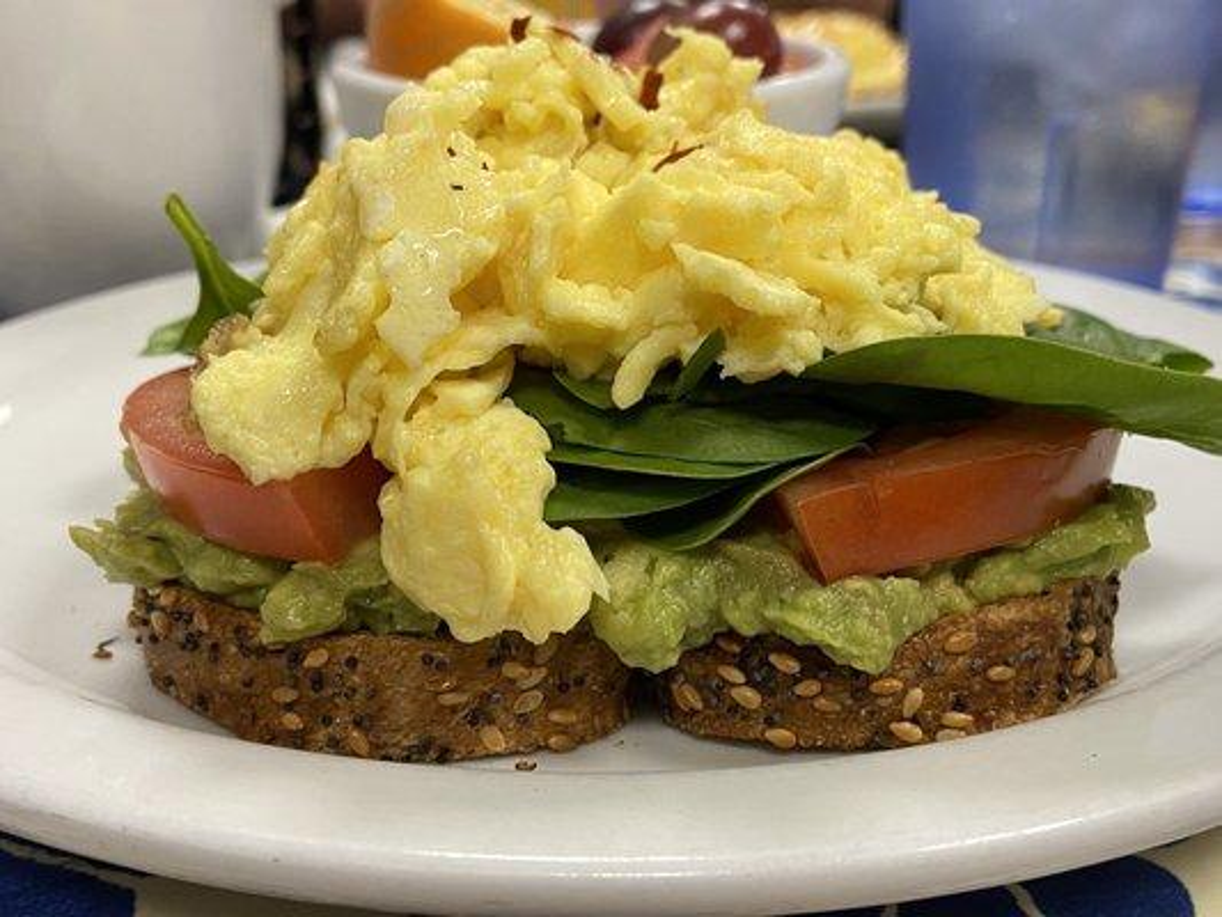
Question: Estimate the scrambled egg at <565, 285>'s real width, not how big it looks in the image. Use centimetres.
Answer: 9.8 centimetres

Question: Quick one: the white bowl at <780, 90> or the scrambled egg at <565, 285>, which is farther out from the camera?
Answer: the white bowl

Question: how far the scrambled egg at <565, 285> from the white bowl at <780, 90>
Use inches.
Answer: 9.2 inches

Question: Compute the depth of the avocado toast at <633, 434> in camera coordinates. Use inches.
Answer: 12.6 inches

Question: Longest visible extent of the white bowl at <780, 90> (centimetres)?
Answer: 11.6 centimetres

